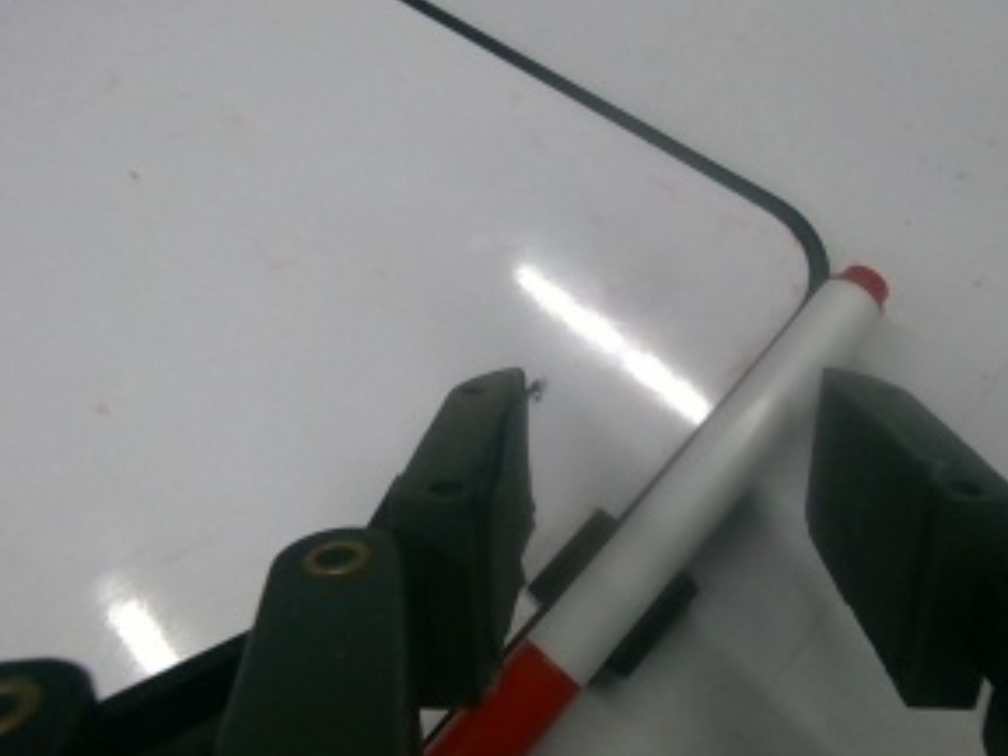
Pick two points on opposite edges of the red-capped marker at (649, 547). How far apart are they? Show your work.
Physical size: about 1.1 cm
Edges: (621, 525), (679, 570)
Apparent size = sqrt((679 - 621)^2 + (570 - 525)^2) = 73 px
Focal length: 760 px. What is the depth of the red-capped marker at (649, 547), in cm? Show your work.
Depth = focal length * physical size / apparent size = 760 * 1.1 / 73 = 11.5 cm
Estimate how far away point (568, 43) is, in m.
0.168
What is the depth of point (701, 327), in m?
0.132
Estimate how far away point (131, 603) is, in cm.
11.4
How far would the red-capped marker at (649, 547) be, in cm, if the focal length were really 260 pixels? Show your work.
Depth = focal length * physical size / apparent size = 260 * 1.1 / 73 = 3.9 cm
